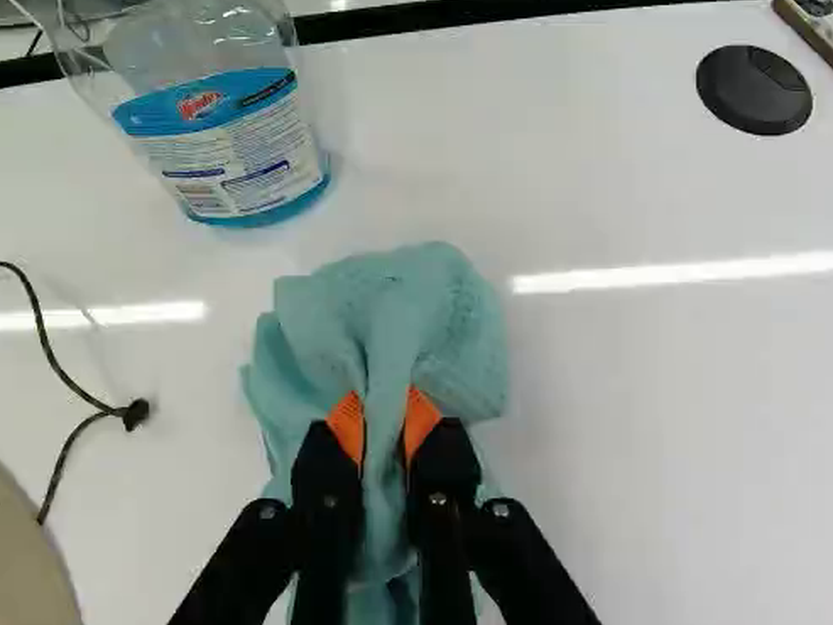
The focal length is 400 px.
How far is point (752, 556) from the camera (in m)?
0.225
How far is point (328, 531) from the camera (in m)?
0.113
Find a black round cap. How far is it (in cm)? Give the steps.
Location: (756, 90)
Edge pixels: (697, 71), (811, 109)
Apparent size = sqrt((811 - 697)^2 + (109 - 71)^2) = 120 px
Actual size: about 9.0 cm
Distance = focal length * actual size / apparent size = 400 * 9.0 / 120 = 30.0 cm
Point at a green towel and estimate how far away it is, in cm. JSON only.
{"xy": [396, 323], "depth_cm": 15.4}
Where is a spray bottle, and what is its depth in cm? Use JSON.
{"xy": [230, 135], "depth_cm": 21.8}
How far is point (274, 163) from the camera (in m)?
0.246
